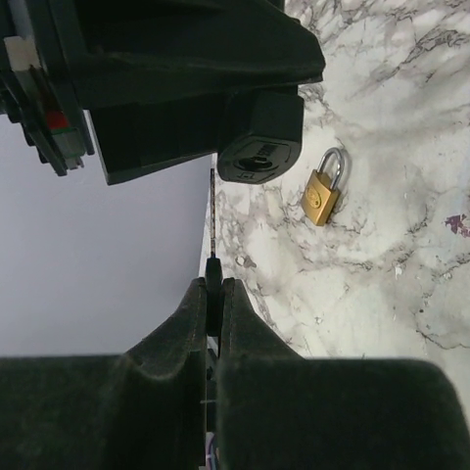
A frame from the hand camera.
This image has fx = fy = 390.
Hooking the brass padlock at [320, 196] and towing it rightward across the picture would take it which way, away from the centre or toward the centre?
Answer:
away from the centre
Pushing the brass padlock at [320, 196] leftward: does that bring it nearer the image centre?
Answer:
yes
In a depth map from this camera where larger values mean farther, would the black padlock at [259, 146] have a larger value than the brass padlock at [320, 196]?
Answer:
no
